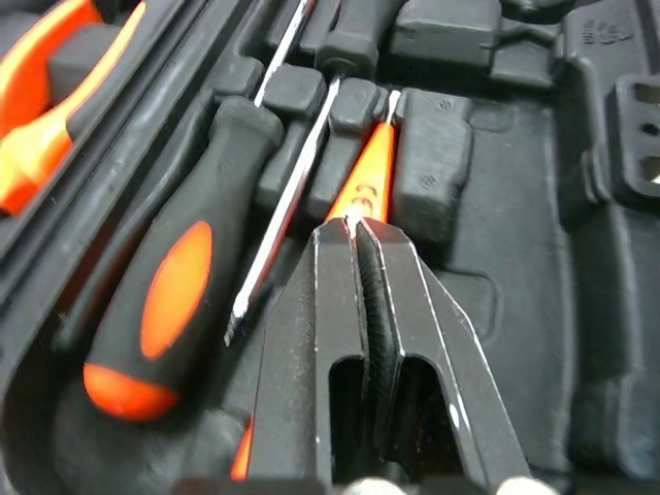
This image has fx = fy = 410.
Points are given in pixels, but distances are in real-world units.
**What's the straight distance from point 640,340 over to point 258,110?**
Around 11 cm

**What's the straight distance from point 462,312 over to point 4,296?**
Around 10 cm

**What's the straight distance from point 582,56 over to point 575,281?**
Around 7 cm

